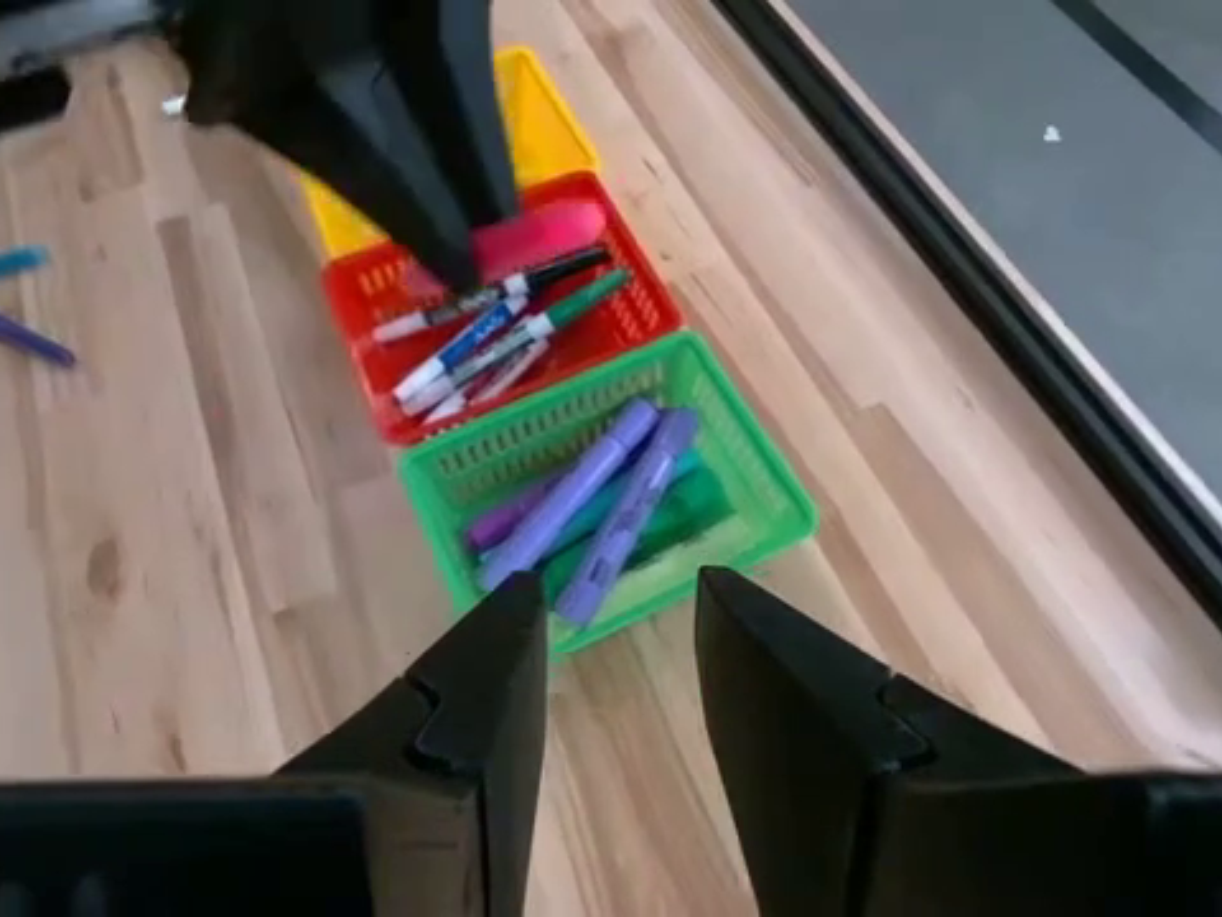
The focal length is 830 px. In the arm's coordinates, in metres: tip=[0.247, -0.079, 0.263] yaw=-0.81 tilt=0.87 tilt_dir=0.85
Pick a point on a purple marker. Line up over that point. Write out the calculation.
Purple marker: pixel (612, 548)
Going straight down, the gripper lands at: (644, 815)
Gap right in the picture ≈ -0.008 m
Gap up in the picture ≈ 0.104 m
Picture right, in the arm's axes = (cos(yaw), sin(yaw)) = (cos(-0.81), sin(-0.81)) = (0.689, -0.724)
Picture up, in the arm's axes = (-sin(yaw), cos(yaw)) = (0.724, 0.689)
Move = gap right × picture right + gap up × picture up = -0.008 × (0.689, -0.724) + 0.104 × (0.724, 0.689) = (0.070, 0.077) m
Goal = tip + move = (0.247, -0.079) + (0.070, 0.077) = (0.317, -0.002) m
Length of the move = √(0.070² + 0.077²) = 0.104 m
Lined up to begin with (within 0.02 m)? 0.104 ≥ 0.02, so no
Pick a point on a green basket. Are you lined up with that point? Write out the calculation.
Green basket: pixel (474, 462)
Going straight down, the gripper lands at: (644, 815)
Gap right in the picture ≈ -0.071 m
Gap up in the picture ≈ 0.149 m
Picture right, in the arm's axes = (cos(yaw), sin(yaw)) = (cos(-0.81), sin(-0.81)) = (0.689, -0.724)
Picture up, in the arm's axes = (-sin(yaw), cos(yaw)) = (0.724, 0.689)
Move = gap right × picture right + gap up × picture up = -0.071 × (0.689, -0.724) + 0.149 × (0.724, 0.689) = (0.059, 0.154) m
Goal = tip + move = (0.247, -0.079) + (0.059, 0.154) = (0.306, 0.075) m
Length of the move = √(0.059² + 0.154²) = 0.165 m
Lined up (within 0.02 m)? 0.165 ≥ 0.02, so no
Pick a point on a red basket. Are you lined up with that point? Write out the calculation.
Red basket: pixel (632, 319)
Going straight down, the gripper lands at: (644, 815)
Gap right in the picture ≈ 0.006 m
Gap up in the picture ≈ 0.236 m
Picture right, in the arm's axes = (cos(yaw), sin(yaw)) = (cos(-0.81), sin(-0.81)) = (0.689, -0.724)
Picture up, in the arm's axes = (-sin(yaw), cos(yaw)) = (0.724, 0.689)
Move = gap right × picture right + gap up × picture up = 0.006 × (0.689, -0.724) + 0.236 × (0.724, 0.689) = (0.175, 0.158) m
Goal = tip + move = (0.247, -0.079) + (0.175, 0.158) = (0.422, 0.079) m
Length of the move = √(0.175² + 0.158²) = 0.236 m
Lined up (within 0.02 m)? 0.236 ≥ 0.02, so no
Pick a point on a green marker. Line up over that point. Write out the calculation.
Green marker: pixel (561, 317)
Going straight down, the gripper lands at: (644, 815)
Gap right in the picture ≈ -0.030 m
Gap up in the picture ≈ 0.229 m
Picture right, in the arm's axes = (cos(yaw), sin(yaw)) = (cos(-0.81), sin(-0.81)) = (0.689, -0.724)
Picture up, in the arm's axes = (-sin(yaw), cos(yaw)) = (0.724, 0.689)
Move = gap right × picture right + gap up × picture up = -0.030 × (0.689, -0.724) + 0.229 × (0.724, 0.689) = (0.145, 0.180) m
Goal = tip + move = (0.247, -0.079) + (0.145, 0.180) = (0.392, 0.101) m
Length of the move = √(0.145² + 0.180²) = 0.231 m
Lined up to begin with (within 0.02 m)? 0.231 ≥ 0.02, so no
